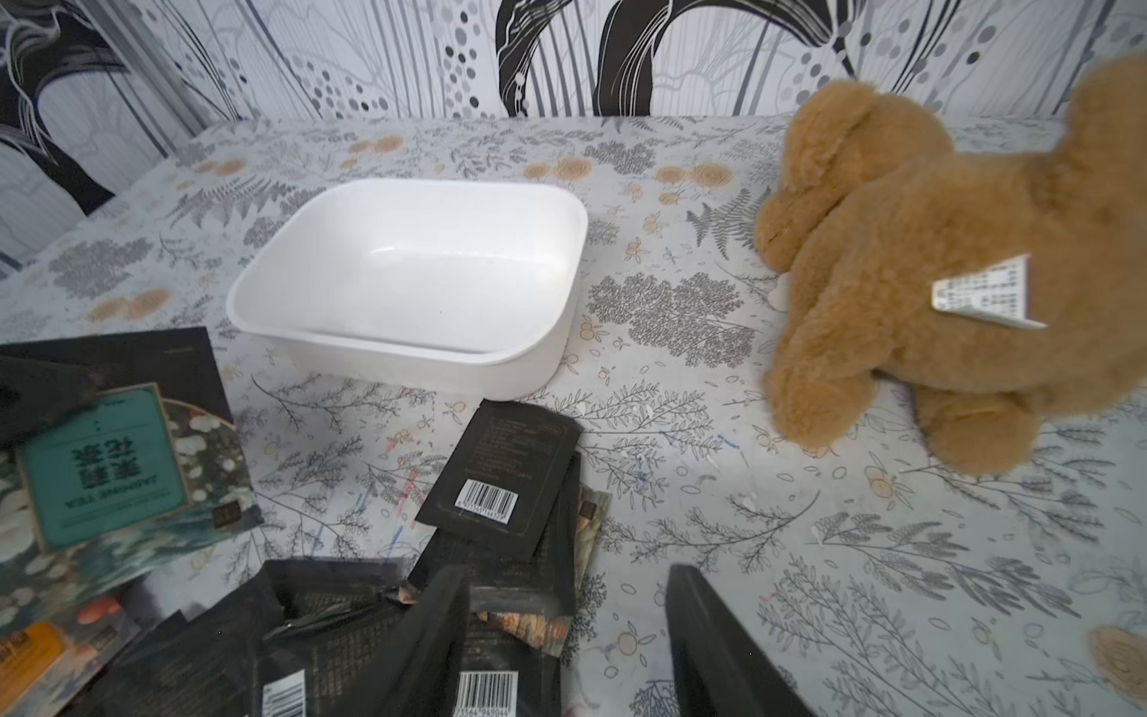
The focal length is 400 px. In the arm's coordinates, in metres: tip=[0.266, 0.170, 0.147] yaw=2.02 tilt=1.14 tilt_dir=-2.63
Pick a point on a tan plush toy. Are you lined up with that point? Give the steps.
Tan plush toy: at (938, 213)
Where the gripper would land, going straight down: (603, 649)
Error right in the image ≈ 0.151 m
Error up in the image ≈ 0.128 m
Image right, in the arm's axes = (cos(yaw), sin(yaw)) = (cos(2.02), sin(2.02)) = (-0.434, 0.901)
Image up, in the arm's axes = (-sin(yaw), cos(yaw)) = (-0.901, -0.434)
Move = error right * image right + error up * image up = 0.151 * (-0.434, 0.901) + 0.128 * (-0.901, -0.434) = (-0.181, 0.080) m
Goal = tip + move = (0.266, 0.170) + (-0.181, 0.080) = (0.085, 0.250) m
Length of the move = sqrt((-0.181)^2 + 0.080^2) = 0.198 m
Lined up (within 0.02 m)? 0.198 >= 0.02, so no
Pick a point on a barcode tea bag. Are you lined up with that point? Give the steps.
Barcode tea bag: at (496, 489)
Where the gripper would land, going straight down: (603, 649)
Error right in the image ≈ -0.058 m
Error up in the image ≈ 0.071 m
Image right, in the arm's axes = (cos(yaw), sin(yaw)) = (cos(2.02), sin(2.02)) = (-0.434, 0.901)
Image up, in the arm's axes = (-sin(yaw), cos(yaw)) = (-0.901, -0.434)
Move = error right * image right + error up * image up = -0.058 * (-0.434, 0.901) + 0.071 * (-0.901, -0.434) = (-0.039, -0.083) m
Goal = tip + move = (0.266, 0.170) + (-0.039, -0.083) = (0.227, 0.087) m
Length of the move = sqrt((-0.039)^2 + (-0.083)^2) = 0.092 m
Lined up (within 0.02 m)? 0.092 >= 0.02, so no
